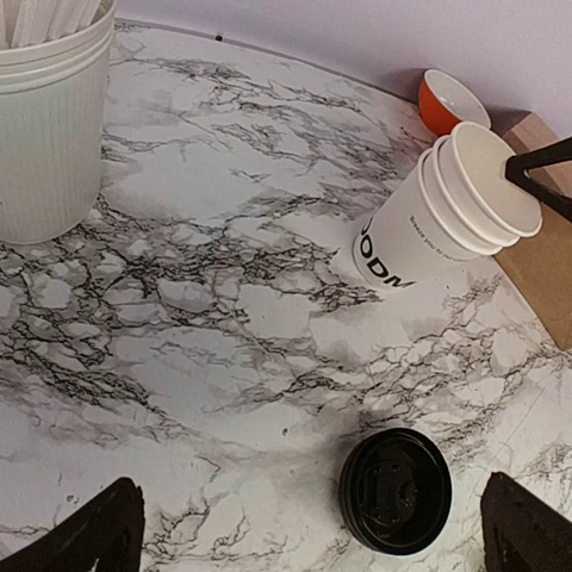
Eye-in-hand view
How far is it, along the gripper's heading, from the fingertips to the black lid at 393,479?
4.5in from the fingertips.
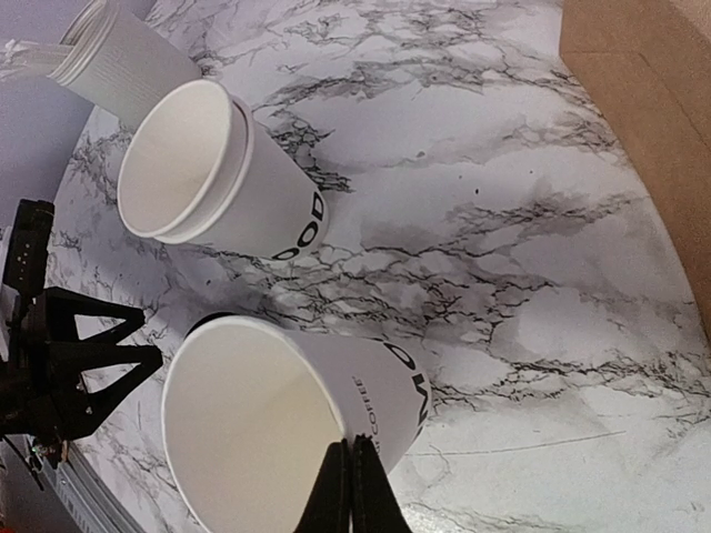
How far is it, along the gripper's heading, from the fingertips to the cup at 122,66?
11.5in from the fingertips.
